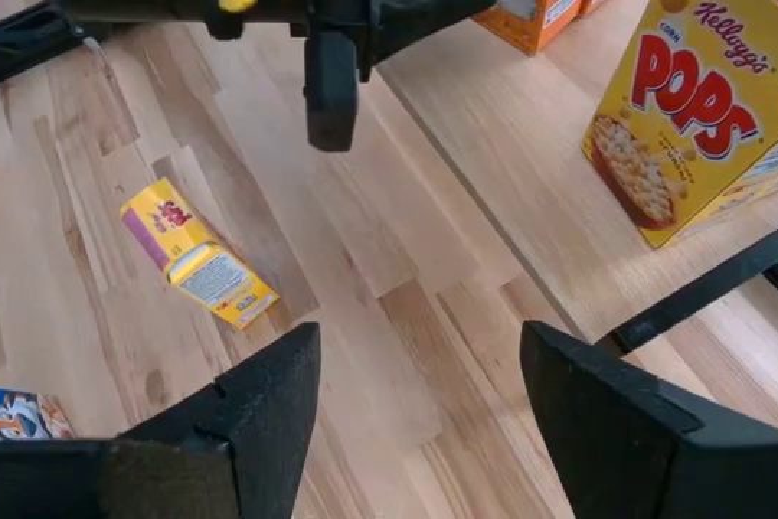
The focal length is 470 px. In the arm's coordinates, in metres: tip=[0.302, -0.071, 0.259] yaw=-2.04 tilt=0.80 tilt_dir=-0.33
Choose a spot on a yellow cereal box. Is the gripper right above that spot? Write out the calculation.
Yellow cereal box: pixel (711, 131)
Spot straight below the gripper: (445, 433)
Offset right in the image ≈ 0.110 m
Offset up in the image ≈ 0.089 m
Image right, in the arm's axes = (cos(yaw), sin(yaw)) = (cos(-2.04), sin(-2.04)) = (-0.452, -0.892)
Image up, in the arm's axes = (-sin(yaw), cos(yaw)) = (0.892, -0.452)
Move = offset right × image right + offset up × image up = 0.110 × (-0.452, -0.892) + 0.089 × (0.892, -0.452) = (0.030, -0.138) m
Goal = tip + move = (0.302, -0.071) + (0.030, -0.138) = (0.332, -0.209) m
Distance to move = √(0.030² + (-0.138)²) = 0.141 m
Lined up (within 0.02 m)? 0.141 ≥ 0.02, so no
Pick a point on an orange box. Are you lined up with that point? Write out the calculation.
Orange box: pixel (528, 22)
Spot straight below the gripper: (445, 433)
Offset right in the image ≈ 0.063 m
Offset up in the image ≈ 0.210 m
Image right, in the arm's axes = (cos(yaw), sin(yaw)) = (cos(-2.04), sin(-2.04)) = (-0.452, -0.892)
Image up, in the arm's axes = (-sin(yaw), cos(yaw)) = (0.892, -0.452)
Move = offset right × image right + offset up × image up = 0.063 × (-0.452, -0.892) + 0.210 × (0.892, -0.452) = (0.159, -0.151) m
Goal = tip + move = (0.302, -0.071) + (0.159, -0.151) = (0.461, -0.222) m
Distance to move = √(0.159² + (-0.151)²) = 0.219 m
Lined up (within 0.02 m)? 0.219 ≥ 0.02, so no
